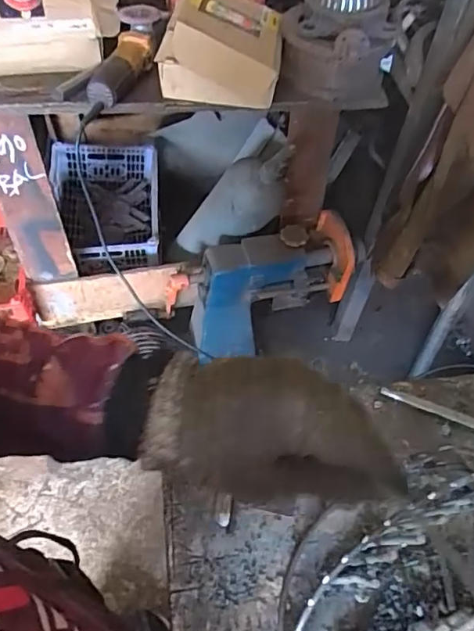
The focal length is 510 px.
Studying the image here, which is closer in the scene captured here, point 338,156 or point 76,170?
point 338,156

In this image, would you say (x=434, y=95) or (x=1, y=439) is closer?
(x=1, y=439)

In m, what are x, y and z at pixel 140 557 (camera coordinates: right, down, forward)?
(-0.222, 0.556, 1.202)

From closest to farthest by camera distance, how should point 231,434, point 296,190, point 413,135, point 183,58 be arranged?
point 231,434
point 183,58
point 413,135
point 296,190

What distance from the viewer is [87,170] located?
1.62 meters

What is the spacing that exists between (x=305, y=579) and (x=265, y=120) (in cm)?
120.1

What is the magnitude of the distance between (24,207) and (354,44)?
776 mm

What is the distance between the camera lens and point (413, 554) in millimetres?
401

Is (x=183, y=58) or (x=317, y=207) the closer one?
(x=183, y=58)

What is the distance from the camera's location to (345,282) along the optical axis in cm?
124.4

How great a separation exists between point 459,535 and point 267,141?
3.740ft

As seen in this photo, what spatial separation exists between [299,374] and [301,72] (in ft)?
2.83

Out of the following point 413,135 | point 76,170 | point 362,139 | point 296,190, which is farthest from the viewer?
point 76,170

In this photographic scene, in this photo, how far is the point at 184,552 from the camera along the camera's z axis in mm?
389

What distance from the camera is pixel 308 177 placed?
1.18m

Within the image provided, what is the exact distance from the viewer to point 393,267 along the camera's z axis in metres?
1.04

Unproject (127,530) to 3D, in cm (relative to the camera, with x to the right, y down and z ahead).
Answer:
(-25.9, 51.1, 124.0)

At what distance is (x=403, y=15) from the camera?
1.03 meters

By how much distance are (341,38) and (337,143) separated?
0.49m

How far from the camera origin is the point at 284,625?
0.37 meters

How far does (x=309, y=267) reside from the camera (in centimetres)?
130.1

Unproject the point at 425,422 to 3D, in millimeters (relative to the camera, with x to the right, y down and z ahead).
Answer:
(172, 97, 464)

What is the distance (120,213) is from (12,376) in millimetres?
1364
